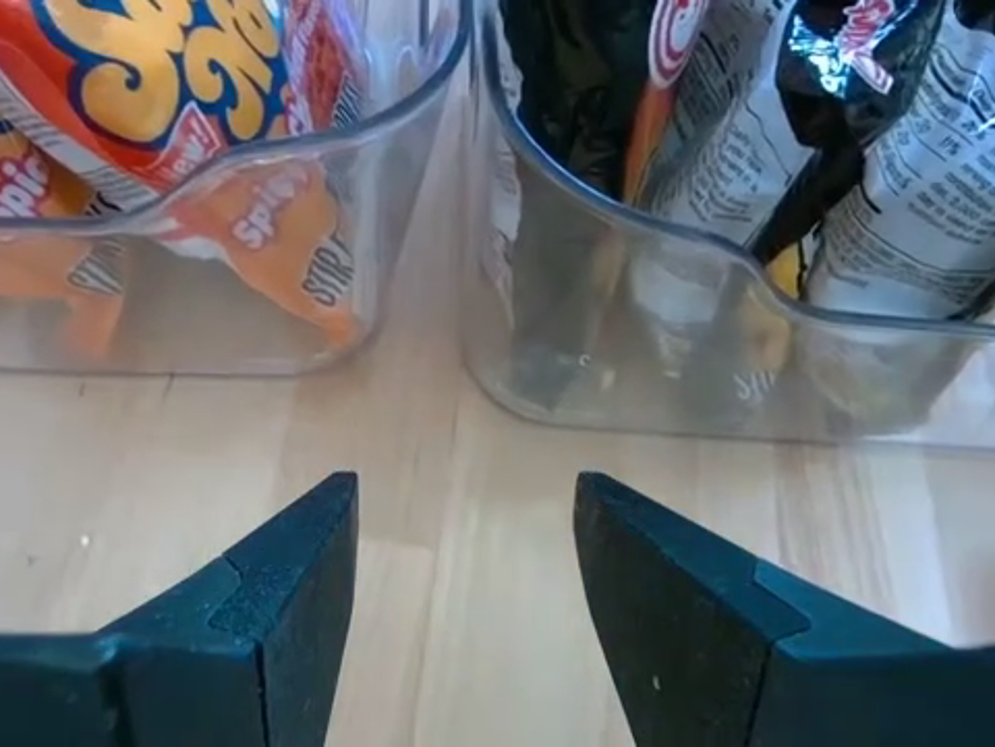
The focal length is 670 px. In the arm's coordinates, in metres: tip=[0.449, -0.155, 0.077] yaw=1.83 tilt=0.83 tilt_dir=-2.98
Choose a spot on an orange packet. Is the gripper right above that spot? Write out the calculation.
Orange packet: at (46, 104)
Going straight down, the gripper lands at: (411, 582)
Error right in the image ≈ -0.076 m
Error up in the image ≈ 0.068 m
Image right, in the arm's axes = (cos(yaw), sin(yaw)) = (cos(1.83), sin(1.83)) = (-0.256, 0.967)
Image up, in the arm's axes = (-sin(yaw), cos(yaw)) = (-0.967, -0.256)
Move = error right · image right + error up · image up = -0.076 · (-0.256, 0.967) + 0.068 · (-0.967, -0.256) = (-0.046, -0.091) m
New position = tip + move = (0.449, -0.155) + (-0.046, -0.091) = (0.403, -0.246) m
Distance to move = √((-0.046)² + (-0.091)²) = 0.102 m
Lined up (within 0.02 m)? 0.102 ≥ 0.02, so no
